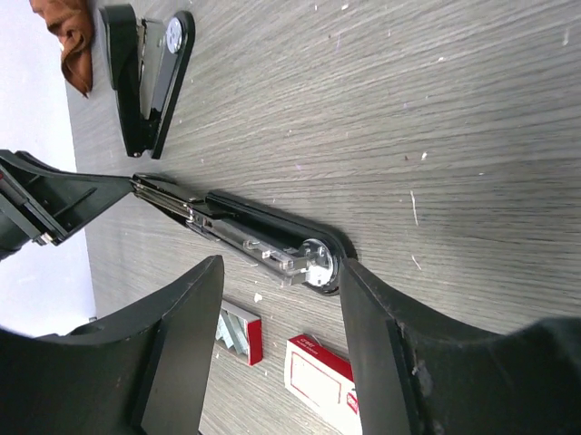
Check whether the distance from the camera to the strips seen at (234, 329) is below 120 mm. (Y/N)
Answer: N.
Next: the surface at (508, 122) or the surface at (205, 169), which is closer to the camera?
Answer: The surface at (508, 122).
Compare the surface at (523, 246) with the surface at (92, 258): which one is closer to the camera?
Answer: The surface at (523, 246).
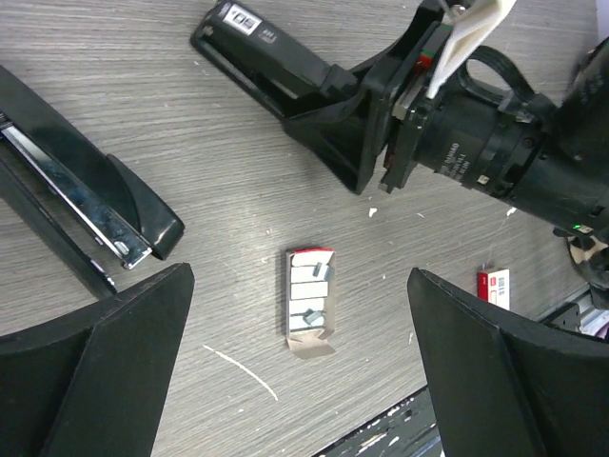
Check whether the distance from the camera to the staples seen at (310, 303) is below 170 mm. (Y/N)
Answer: N.
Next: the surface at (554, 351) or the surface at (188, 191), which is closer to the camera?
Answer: The surface at (554, 351).
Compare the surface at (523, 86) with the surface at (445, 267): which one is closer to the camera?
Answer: The surface at (523, 86).
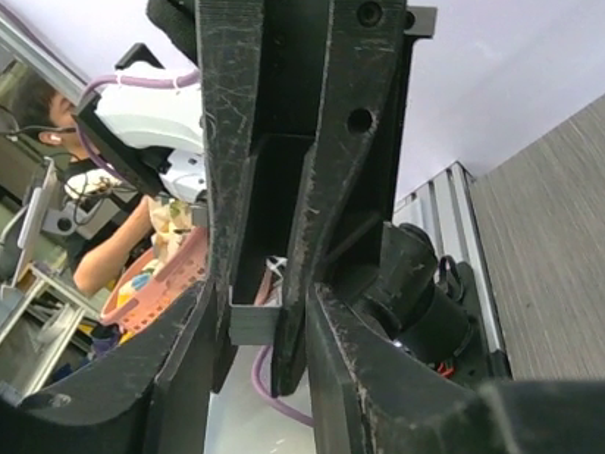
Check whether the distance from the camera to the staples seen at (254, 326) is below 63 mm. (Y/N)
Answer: N.
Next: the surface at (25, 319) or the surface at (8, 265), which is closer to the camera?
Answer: The surface at (8, 265).
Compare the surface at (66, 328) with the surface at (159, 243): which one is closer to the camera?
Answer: The surface at (159, 243).
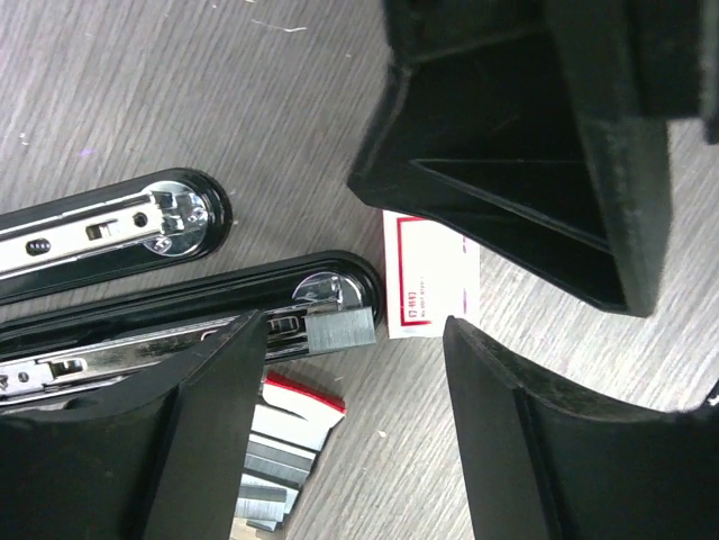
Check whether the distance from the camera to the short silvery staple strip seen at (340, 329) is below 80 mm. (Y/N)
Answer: N.
